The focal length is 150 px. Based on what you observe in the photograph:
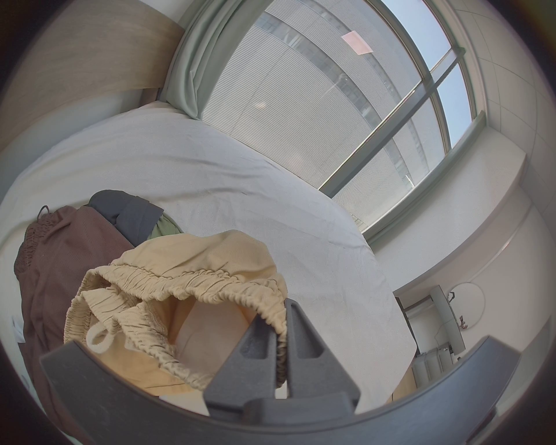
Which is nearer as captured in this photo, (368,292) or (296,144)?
(368,292)

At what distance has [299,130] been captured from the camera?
3.566 ft

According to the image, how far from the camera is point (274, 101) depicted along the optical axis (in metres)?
0.91

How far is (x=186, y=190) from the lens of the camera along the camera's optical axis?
377 millimetres

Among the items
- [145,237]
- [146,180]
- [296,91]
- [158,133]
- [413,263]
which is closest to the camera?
[145,237]

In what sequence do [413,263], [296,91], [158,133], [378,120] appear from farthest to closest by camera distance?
[413,263] → [378,120] → [296,91] → [158,133]

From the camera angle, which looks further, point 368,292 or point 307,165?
point 307,165

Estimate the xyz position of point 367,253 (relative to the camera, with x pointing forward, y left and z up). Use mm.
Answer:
(1082, -723, -242)

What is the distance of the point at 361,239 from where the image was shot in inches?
47.89

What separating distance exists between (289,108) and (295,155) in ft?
1.27

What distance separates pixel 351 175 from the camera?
1.29 meters

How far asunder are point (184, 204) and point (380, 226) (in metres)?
2.09

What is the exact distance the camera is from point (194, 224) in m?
0.33

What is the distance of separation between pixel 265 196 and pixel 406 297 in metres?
2.67

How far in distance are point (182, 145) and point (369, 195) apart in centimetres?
177.6

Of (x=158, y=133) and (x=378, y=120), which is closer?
(x=158, y=133)

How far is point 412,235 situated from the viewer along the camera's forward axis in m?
1.48

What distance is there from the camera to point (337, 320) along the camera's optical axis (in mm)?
409

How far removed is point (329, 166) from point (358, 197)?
52.0 cm

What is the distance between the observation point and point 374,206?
65.83 inches

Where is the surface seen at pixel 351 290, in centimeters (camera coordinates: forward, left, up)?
(57.3, -31.9, -28.9)

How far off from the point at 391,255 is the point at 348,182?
1.19m

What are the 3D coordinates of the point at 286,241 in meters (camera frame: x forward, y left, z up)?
(0.523, -0.030, -0.064)
